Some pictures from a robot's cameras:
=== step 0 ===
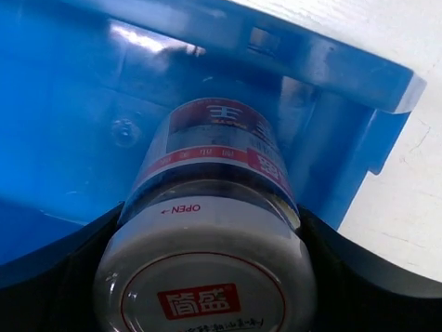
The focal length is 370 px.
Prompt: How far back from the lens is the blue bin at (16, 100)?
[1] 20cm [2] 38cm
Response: [1]

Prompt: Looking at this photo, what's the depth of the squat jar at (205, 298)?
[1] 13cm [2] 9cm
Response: [2]

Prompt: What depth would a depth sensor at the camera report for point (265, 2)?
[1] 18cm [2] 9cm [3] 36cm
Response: [1]

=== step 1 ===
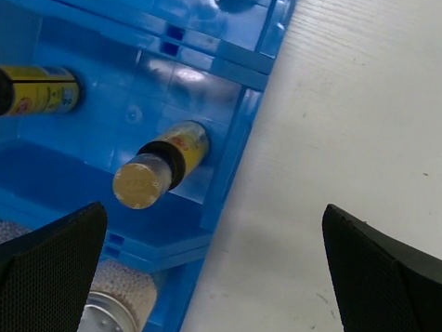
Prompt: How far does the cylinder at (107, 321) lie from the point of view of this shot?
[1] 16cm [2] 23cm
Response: [2]

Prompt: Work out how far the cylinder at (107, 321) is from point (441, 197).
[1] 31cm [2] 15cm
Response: [1]

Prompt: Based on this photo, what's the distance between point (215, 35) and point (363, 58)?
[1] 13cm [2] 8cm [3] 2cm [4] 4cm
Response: [1]

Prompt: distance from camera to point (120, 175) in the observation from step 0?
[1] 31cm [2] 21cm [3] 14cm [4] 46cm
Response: [2]

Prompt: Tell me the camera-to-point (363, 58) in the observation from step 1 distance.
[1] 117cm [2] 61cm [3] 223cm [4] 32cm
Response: [4]

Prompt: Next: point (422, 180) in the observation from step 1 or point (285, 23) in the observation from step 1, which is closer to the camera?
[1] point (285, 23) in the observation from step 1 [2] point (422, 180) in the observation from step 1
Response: [1]

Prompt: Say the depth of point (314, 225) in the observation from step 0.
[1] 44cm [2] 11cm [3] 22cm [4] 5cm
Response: [2]

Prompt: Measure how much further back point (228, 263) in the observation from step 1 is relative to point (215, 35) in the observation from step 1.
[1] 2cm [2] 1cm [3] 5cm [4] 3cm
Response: [3]

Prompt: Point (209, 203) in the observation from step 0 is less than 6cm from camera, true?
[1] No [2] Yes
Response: [1]

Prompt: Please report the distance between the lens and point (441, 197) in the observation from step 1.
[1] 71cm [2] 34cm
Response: [2]

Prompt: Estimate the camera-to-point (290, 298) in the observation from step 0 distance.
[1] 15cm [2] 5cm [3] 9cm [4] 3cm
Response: [3]

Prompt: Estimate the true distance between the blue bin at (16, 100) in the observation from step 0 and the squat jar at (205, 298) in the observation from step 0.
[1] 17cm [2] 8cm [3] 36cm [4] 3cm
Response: [1]

